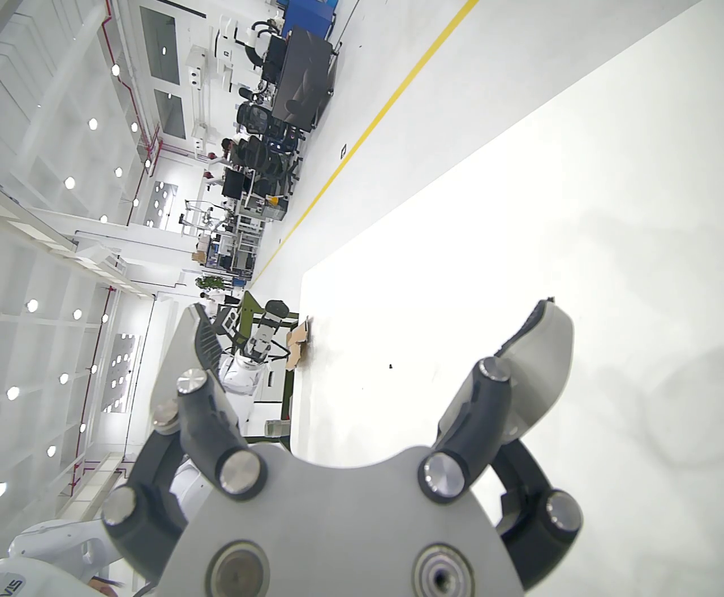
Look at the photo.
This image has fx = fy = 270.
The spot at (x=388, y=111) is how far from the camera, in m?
2.00 m
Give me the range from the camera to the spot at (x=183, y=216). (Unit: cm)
564 cm
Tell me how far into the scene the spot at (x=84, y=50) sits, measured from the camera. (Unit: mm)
3633 mm
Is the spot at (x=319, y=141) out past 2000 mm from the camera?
yes
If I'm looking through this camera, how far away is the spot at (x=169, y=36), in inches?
186 in
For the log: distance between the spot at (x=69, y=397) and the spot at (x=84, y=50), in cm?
628 cm
